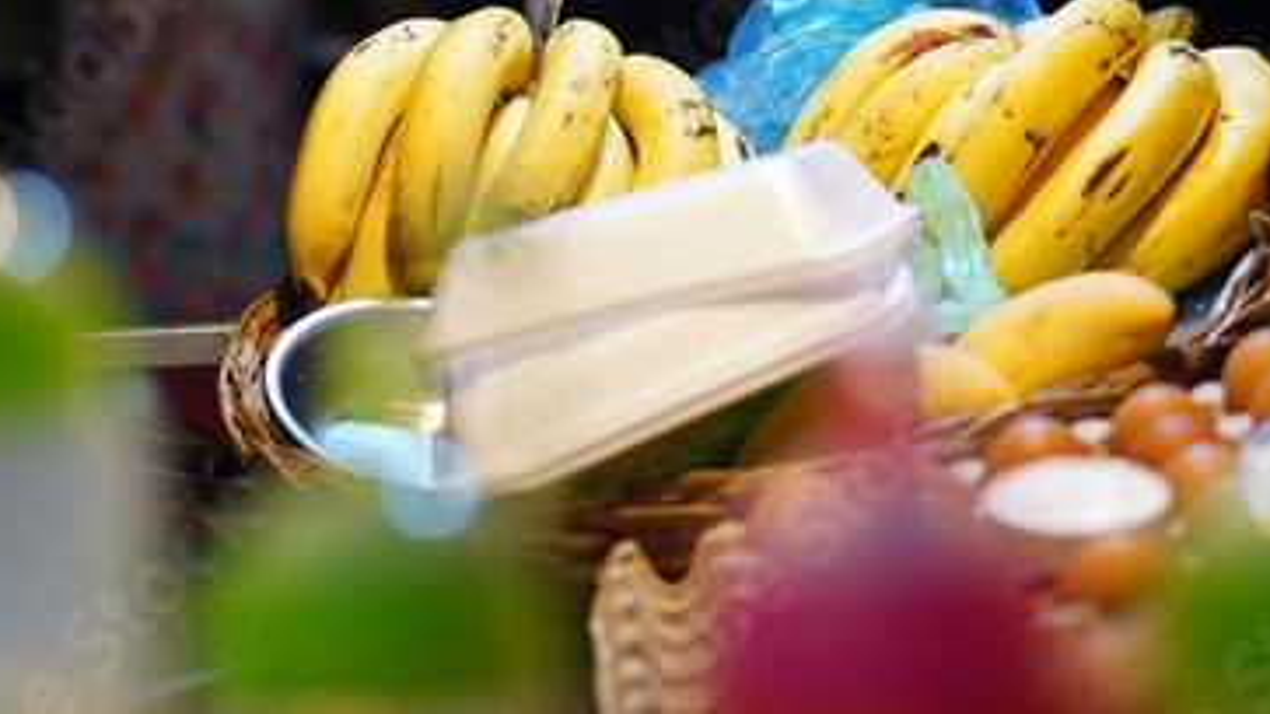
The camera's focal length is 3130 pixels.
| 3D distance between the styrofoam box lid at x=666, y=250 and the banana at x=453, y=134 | 33.7 centimetres |
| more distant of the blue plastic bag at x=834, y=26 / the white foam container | the blue plastic bag |
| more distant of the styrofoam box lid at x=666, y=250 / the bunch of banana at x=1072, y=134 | the bunch of banana |
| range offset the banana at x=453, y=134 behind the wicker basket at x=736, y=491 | 30.9 centimetres |
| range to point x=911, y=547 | 82.1 centimetres |
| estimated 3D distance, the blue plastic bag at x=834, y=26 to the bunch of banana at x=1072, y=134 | 19.3 centimetres |
